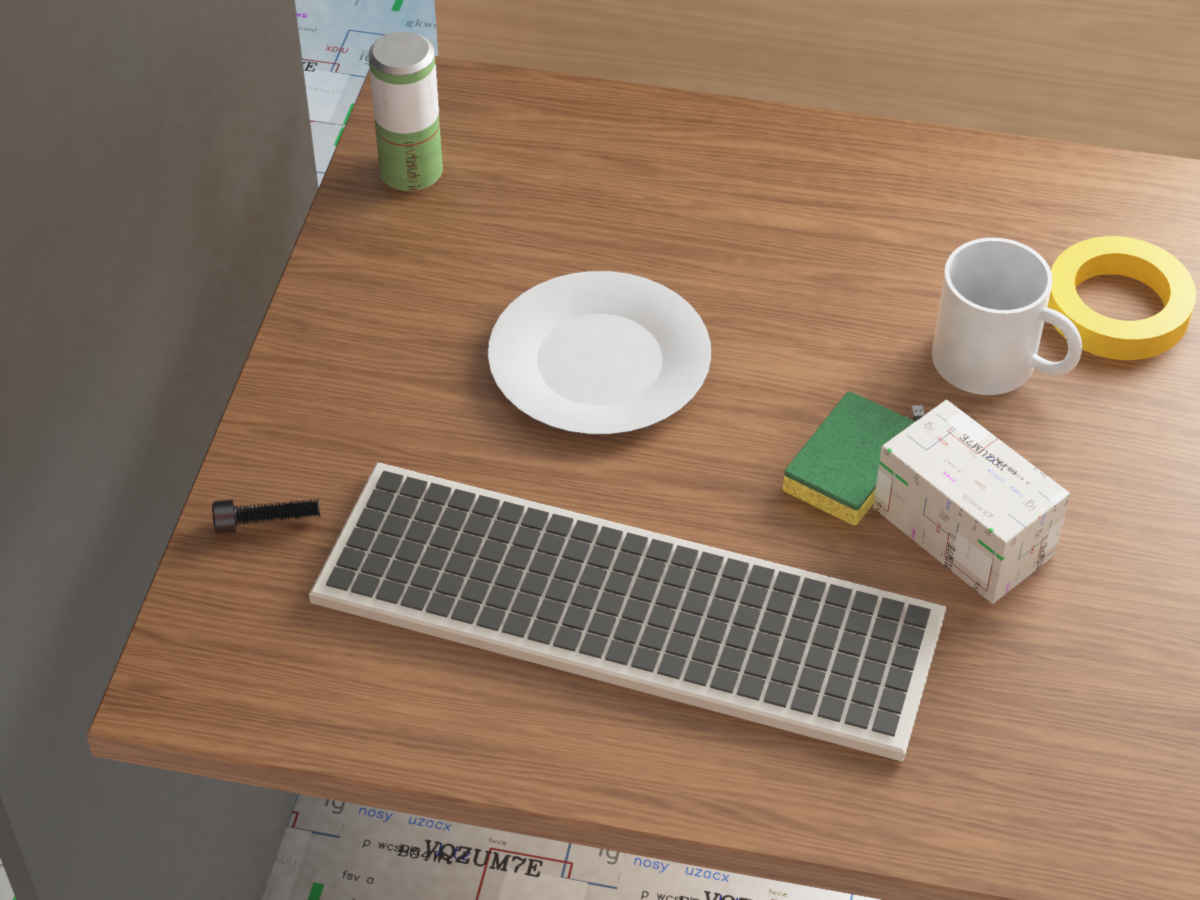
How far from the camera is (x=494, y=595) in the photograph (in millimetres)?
1618

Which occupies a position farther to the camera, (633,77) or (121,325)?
(633,77)

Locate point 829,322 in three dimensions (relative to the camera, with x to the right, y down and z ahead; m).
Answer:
(0.183, -0.102, 1.816)

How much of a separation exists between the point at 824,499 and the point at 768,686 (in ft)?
0.575

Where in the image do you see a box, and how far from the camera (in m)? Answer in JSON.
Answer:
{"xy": [970, 500], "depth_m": 1.604}

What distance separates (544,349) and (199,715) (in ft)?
1.357

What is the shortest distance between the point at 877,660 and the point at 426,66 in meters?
0.610

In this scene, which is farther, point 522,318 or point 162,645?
point 522,318

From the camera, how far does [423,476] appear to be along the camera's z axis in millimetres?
1693

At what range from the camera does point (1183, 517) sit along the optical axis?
5.531 ft

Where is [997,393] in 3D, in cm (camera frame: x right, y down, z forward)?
(30.8, -4.4, 176.5)

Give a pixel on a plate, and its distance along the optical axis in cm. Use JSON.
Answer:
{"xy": [599, 352], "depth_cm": 178.9}

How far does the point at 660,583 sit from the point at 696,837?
202 millimetres

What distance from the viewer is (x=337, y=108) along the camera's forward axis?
324.5 cm

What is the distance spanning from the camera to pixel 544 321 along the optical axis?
5.925ft

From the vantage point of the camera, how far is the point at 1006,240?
1.747 metres

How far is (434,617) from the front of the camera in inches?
63.33

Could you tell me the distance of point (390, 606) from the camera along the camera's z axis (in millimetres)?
1615

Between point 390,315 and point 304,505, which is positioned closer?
point 304,505
